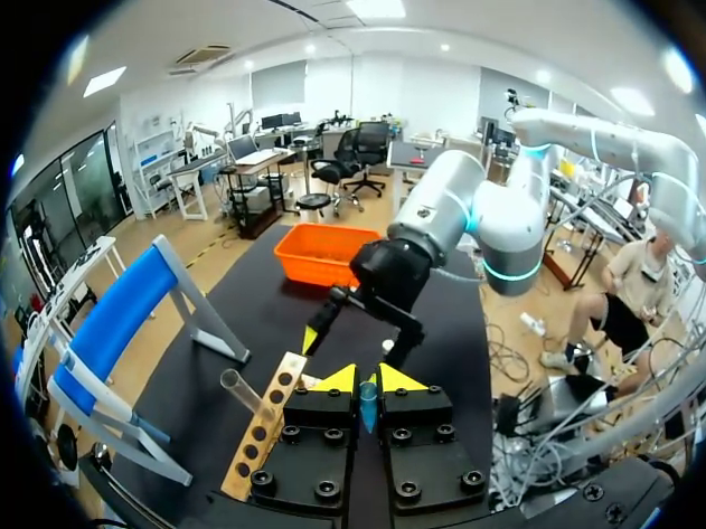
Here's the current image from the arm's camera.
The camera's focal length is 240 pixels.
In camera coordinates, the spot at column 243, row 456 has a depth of twenty centimetres.
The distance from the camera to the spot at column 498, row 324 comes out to one hundred thirty-eight centimetres.
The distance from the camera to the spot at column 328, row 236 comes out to sixty-four centimetres.
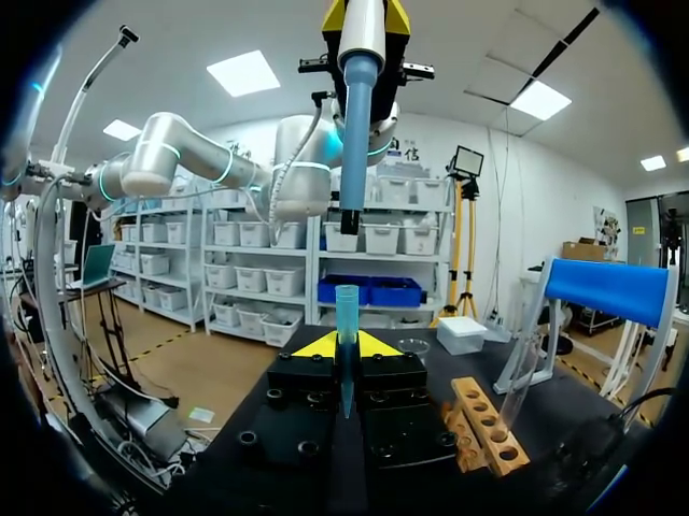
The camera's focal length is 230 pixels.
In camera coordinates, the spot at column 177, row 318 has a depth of two hundred two centimetres.
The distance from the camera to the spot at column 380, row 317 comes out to two hundred nine centimetres.
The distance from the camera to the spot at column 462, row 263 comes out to two hundred twenty-seven centimetres.
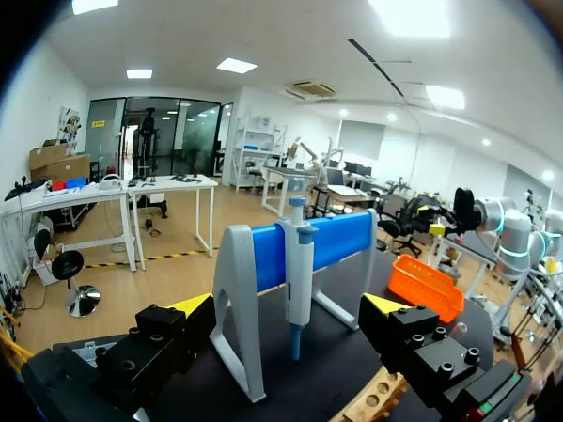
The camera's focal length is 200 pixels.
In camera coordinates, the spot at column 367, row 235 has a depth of thirty-five centimetres.
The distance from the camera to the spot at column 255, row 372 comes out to twenty centimetres.
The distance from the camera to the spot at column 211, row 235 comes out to one hundred eighty-one centimetres.
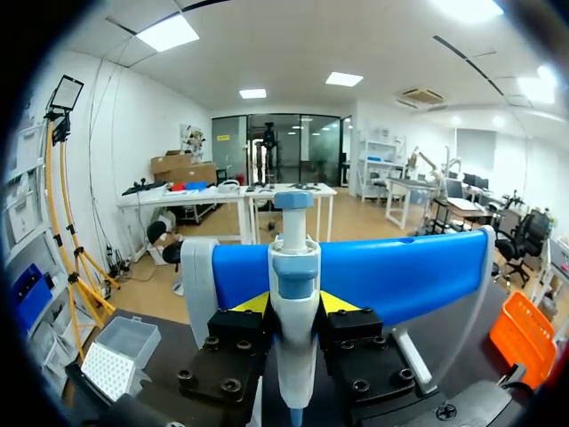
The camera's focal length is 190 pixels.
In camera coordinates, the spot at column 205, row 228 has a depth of two hundred seventy-three centimetres.
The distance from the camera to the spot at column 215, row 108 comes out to four hundred fifty-two centimetres.
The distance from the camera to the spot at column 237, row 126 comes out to five hundred one centimetres.
